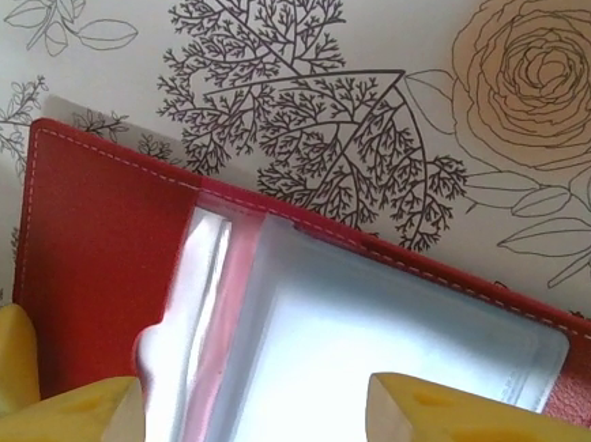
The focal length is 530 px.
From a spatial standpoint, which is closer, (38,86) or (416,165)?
(416,165)

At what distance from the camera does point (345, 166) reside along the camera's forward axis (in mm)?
125

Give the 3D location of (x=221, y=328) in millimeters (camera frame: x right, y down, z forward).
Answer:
(-20, 28, 139)

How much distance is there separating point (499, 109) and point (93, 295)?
0.118 metres

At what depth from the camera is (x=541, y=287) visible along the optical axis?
116mm

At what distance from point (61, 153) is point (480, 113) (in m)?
0.109

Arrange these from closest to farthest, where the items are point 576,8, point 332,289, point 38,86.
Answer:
point 576,8 < point 332,289 < point 38,86

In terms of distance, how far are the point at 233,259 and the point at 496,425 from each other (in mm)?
75

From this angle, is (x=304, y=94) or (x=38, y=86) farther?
(x=38, y=86)

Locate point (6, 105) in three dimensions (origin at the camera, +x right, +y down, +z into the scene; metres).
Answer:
(-0.092, -0.037, 0.159)

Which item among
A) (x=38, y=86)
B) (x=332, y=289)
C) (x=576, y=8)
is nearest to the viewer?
(x=576, y=8)

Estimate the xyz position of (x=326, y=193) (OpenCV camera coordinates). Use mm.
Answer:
(7, -7, 128)

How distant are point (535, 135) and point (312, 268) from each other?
5.5cm

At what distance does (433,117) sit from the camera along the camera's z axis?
0.116 meters

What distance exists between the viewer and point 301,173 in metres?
0.129

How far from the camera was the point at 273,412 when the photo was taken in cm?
13.9

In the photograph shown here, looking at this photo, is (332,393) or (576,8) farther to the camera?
(332,393)

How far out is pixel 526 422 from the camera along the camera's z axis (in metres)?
0.075

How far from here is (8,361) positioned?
0.455ft

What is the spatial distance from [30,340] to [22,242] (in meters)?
0.030

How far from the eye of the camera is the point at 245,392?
0.140m

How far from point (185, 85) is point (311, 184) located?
0.042 meters

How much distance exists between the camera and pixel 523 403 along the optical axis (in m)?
0.117
